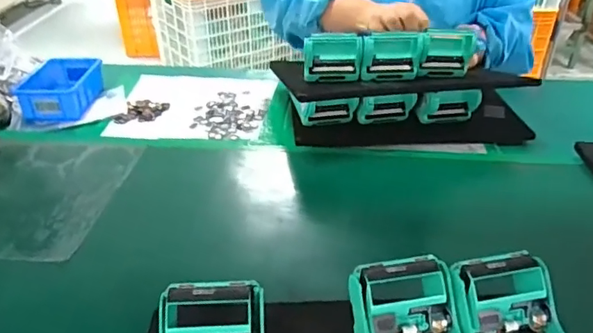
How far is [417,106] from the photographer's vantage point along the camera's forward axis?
2.464ft

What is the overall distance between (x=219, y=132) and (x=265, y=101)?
0.120 metres

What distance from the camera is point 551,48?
1985mm

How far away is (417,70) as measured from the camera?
0.678m

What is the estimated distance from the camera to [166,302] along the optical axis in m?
0.360

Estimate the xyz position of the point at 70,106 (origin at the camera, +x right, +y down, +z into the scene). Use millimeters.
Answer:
(-346, -91, 763)

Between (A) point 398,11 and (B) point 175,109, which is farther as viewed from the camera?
(B) point 175,109

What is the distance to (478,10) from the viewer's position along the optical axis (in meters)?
0.912

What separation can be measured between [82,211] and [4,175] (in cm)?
15.5

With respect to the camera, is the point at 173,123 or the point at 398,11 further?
the point at 173,123

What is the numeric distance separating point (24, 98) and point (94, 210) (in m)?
0.304

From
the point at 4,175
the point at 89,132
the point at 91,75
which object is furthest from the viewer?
the point at 91,75

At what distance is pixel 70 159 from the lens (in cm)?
66.1

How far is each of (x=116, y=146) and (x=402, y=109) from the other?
41.4 cm

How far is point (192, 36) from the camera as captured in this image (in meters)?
2.002

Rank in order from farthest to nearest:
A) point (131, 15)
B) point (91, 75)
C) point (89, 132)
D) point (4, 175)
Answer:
point (131, 15)
point (91, 75)
point (89, 132)
point (4, 175)

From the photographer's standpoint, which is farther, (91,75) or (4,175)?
(91,75)

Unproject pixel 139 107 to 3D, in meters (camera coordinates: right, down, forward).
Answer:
(-0.252, -0.094, 0.805)

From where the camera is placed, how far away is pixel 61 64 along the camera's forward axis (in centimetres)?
85.0

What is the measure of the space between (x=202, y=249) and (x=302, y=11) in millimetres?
407

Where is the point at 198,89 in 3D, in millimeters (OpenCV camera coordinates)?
(-167, -132, 854)

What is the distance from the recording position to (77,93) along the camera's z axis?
2.502ft

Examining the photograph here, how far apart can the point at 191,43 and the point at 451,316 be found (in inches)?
71.88
